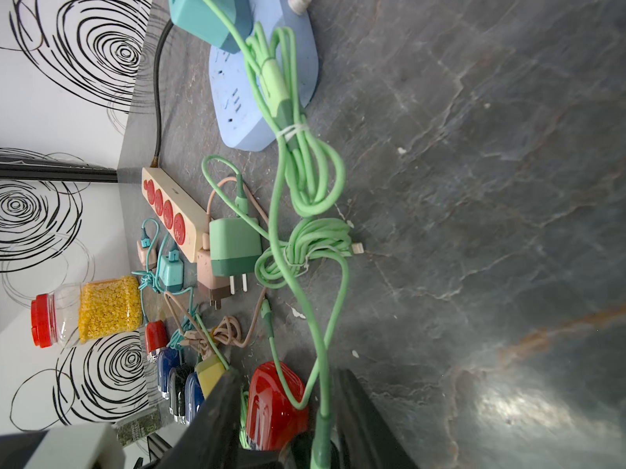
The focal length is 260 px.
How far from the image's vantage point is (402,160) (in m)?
0.14

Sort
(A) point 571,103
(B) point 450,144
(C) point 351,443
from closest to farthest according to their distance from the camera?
(C) point 351,443, (A) point 571,103, (B) point 450,144

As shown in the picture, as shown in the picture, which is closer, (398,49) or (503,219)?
(503,219)

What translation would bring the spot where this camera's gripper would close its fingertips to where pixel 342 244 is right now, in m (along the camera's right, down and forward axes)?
(0.026, -0.045, 0.062)

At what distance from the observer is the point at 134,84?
581mm

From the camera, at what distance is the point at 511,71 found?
4.34 inches

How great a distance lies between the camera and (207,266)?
0.26 metres

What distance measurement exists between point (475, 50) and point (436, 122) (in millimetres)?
28

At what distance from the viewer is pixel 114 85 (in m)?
0.57

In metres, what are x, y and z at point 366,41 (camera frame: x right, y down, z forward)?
(0.029, -0.101, 0.151)

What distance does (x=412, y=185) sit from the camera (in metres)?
0.14

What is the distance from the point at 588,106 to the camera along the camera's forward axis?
98 mm

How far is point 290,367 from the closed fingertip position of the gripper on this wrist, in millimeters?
137

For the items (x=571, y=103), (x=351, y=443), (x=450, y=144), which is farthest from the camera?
(x=450, y=144)

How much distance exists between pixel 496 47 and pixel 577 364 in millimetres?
115

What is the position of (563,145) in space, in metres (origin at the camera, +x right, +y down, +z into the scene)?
(0.088, -0.029, 0.103)

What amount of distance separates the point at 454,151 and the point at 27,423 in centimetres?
94.4

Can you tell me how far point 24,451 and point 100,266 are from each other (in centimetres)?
84.7

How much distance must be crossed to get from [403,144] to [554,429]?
4.91 inches

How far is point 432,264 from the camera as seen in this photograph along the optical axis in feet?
0.45

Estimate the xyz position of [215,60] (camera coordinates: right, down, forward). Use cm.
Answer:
(-8.3, -13.7, 21.4)

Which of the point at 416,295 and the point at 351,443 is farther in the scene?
the point at 416,295

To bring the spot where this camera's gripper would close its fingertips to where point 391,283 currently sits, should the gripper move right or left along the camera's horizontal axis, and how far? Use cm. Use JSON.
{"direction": "right", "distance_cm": 5.2}

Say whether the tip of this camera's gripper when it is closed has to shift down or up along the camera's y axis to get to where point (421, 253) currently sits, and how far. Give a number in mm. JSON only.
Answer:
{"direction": "up", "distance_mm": 41}

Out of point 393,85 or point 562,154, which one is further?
point 393,85

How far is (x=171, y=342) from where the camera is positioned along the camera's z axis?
381 mm

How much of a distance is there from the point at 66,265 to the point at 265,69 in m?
0.89
